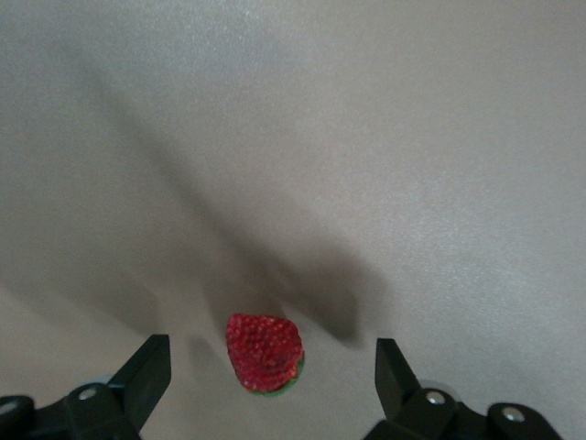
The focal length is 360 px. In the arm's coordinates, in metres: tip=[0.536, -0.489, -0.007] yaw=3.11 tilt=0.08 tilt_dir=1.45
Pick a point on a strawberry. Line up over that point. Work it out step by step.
Strawberry: pixel (265, 348)
Spot straight below the gripper: (273, 358)
Offset right in the image ~ -0.002 m
Offset up in the image ~ 0.016 m
Image right, in the arm's axes = (cos(yaw), sin(yaw)) = (cos(3.11), sin(3.11)) = (-1.000, 0.032)
Image up, in the arm's axes = (-sin(yaw), cos(yaw)) = (-0.032, -1.000)
Move = offset right * image right + offset up * image up = -0.002 * (-1.000, 0.032) + 0.016 * (-0.032, -1.000) = (0.001, -0.016) m
Target = tip + move = (0.536, -0.489) + (0.001, -0.016) = (0.537, -0.505) m
Distance to move = sqrt(0.001**2 + (-0.016)**2) = 0.016 m
Lined up before the move (within 0.02 m)? 0.016 < 0.02, so yes
